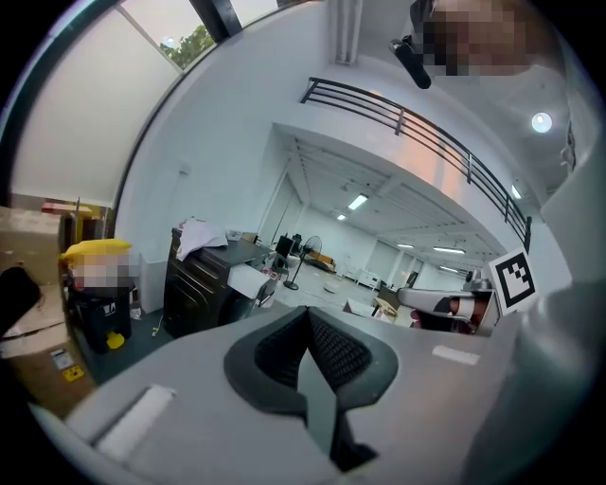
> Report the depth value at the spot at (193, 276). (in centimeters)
66.0 cm.
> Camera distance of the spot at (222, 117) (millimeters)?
939 mm.
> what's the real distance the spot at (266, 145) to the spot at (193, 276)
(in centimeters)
193.5 cm.
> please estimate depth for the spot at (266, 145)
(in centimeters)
181.0 cm.
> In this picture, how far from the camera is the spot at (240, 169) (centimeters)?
156.4 cm.
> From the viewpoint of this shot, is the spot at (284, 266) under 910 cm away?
Yes.
